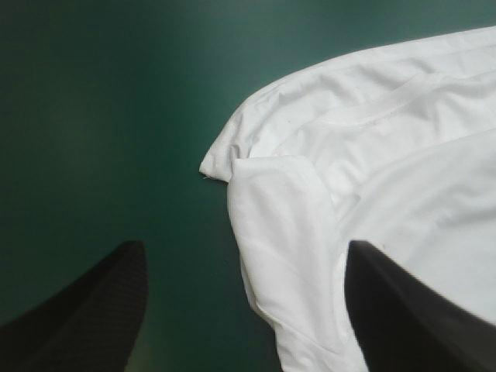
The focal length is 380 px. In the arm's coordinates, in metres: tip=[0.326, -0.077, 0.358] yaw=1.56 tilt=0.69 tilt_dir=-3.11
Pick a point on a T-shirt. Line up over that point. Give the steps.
T-shirt: pixel (367, 145)
Where the gripper would land: (259, 287)
Error right in the image ≈ 0.123 m
Error up in the image ≈ 0.145 m
Image right, in the arm's axes = (cos(yaw), sin(yaw)) = (cos(1.56), sin(1.56)) = (0.011, 1.000)
Image up, in the arm's axes = (-sin(yaw), cos(yaw)) = (-1.000, 0.011)
Move = error right × image right + error up × image up = 0.123 × (0.011, 1.000) + 0.145 × (-1.000, 0.011) = (-0.144, 0.125) m
Target = tip + move = (0.326, -0.077) + (-0.144, 0.125) = (0.182, 0.048) m
Distance to move = √((-0.144)² + 0.125²) = 0.191 m
Lined up before the move (within 0.02 m)? 0.191 ≥ 0.02, so no
